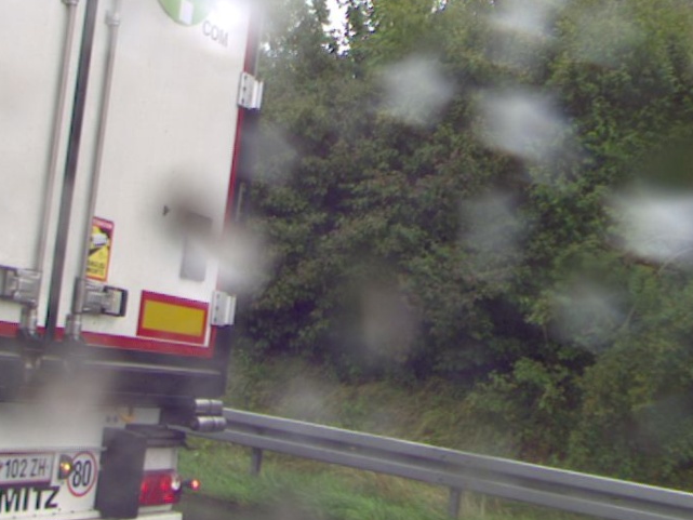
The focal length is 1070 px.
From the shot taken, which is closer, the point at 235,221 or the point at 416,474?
the point at 235,221

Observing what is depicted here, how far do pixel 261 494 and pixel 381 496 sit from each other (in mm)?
1116

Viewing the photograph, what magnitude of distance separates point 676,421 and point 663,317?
57.2 inches

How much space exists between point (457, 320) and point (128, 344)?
8.51 metres

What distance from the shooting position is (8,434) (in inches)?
155

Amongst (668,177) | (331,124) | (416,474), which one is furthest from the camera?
(331,124)

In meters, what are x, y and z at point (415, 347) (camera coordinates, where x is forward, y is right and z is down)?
(13.83, 0.86, 1.09)

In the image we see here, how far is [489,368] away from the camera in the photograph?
14.0 m

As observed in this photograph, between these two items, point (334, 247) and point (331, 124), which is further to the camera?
point (331, 124)

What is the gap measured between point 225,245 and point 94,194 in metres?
0.99

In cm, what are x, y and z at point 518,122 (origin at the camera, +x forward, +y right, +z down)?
(1344, 207, -161)

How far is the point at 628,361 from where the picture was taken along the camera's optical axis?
37.0 ft

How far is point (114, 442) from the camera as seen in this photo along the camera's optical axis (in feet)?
14.4

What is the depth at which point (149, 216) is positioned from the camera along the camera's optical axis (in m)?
4.63

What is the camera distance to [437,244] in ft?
51.3

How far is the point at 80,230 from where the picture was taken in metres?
4.05

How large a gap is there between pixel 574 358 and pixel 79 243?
408 inches

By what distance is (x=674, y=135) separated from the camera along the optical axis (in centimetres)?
1265

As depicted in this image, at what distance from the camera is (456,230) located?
13.5 m

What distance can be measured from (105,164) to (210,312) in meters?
1.08

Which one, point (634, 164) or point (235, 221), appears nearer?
point (235, 221)

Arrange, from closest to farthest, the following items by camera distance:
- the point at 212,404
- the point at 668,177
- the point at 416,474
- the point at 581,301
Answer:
the point at 212,404, the point at 416,474, the point at 668,177, the point at 581,301

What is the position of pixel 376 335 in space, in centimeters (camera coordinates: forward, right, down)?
(1386, 37, 95)
